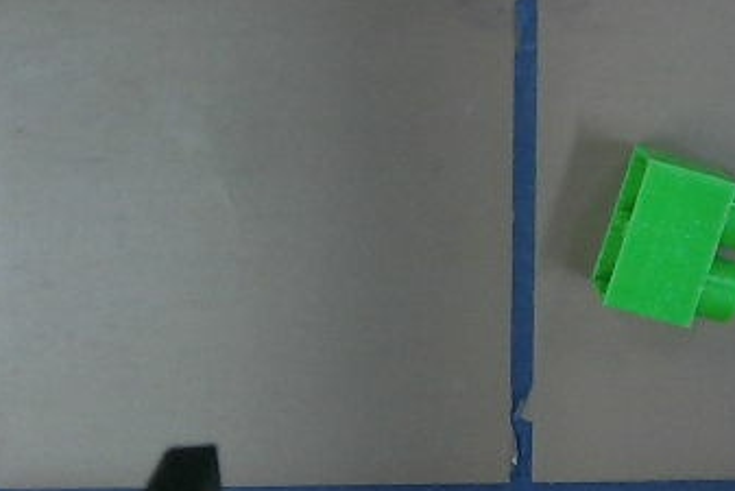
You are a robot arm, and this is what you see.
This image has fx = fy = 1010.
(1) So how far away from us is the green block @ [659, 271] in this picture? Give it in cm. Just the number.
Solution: 40.5
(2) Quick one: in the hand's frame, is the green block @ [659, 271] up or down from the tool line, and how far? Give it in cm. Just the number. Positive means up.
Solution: -3.8
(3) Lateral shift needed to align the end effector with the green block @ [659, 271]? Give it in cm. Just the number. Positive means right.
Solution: 7.1
